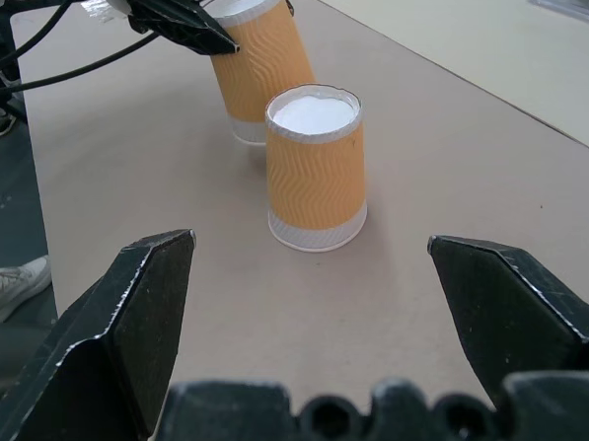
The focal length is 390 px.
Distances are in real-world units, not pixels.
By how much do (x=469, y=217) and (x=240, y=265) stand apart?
0.166 metres

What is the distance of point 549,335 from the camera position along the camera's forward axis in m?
0.064

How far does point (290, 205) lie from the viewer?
0.810 feet

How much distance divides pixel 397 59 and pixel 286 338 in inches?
14.01

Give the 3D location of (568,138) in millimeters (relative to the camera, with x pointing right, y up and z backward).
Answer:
(236, 71, -338)

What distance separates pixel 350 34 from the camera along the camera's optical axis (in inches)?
19.55

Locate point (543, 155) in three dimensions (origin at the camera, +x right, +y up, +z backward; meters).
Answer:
(0.205, 0.054, -0.324)

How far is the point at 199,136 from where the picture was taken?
36.5 cm

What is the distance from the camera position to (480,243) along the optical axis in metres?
0.088

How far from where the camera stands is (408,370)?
8.32 inches

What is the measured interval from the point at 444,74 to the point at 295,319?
32.7 centimetres

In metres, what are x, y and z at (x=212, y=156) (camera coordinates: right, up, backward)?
(-0.073, 0.057, -0.345)

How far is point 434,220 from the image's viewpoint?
0.280m

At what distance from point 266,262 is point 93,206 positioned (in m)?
0.158

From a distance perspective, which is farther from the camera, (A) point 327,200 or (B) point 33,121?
(B) point 33,121

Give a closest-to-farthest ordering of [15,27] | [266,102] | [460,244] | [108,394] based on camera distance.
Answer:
[108,394] < [460,244] < [266,102] < [15,27]

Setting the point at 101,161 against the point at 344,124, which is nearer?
the point at 344,124

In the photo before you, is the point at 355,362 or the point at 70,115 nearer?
the point at 355,362

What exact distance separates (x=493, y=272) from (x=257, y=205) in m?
0.234

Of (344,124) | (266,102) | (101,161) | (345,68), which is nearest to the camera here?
(344,124)

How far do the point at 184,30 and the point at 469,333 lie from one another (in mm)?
252

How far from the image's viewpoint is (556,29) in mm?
484

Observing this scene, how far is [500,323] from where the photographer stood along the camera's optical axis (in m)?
0.075
